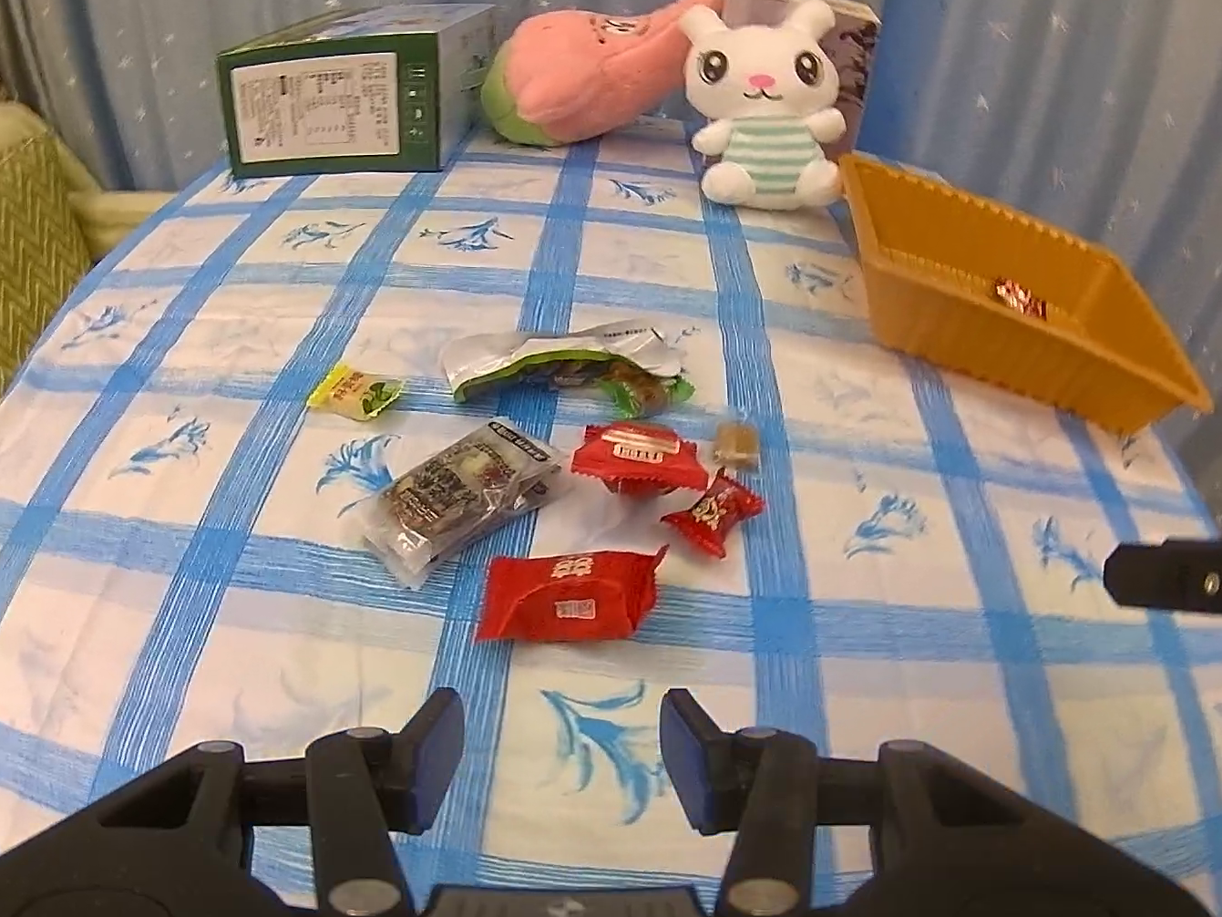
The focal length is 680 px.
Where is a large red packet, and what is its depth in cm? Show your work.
Pixel: (570, 592)
Edges: (482, 605), (657, 591)
Span in the image = sqrt((657 - 482)^2 + (605 - 591)^2) = 176 px
True span ≈ 6.3 cm
Depth = focal length * true span / span in the image = 680 * 6.3 / 176 = 24.3 cm
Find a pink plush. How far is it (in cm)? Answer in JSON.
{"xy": [582, 61], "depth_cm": 48.2}
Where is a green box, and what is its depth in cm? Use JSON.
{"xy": [337, 99], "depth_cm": 45.7}
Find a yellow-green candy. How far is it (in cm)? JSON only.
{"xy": [356, 390], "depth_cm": 31.6}
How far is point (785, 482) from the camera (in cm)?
30.9
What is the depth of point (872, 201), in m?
0.454
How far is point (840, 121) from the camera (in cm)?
43.1
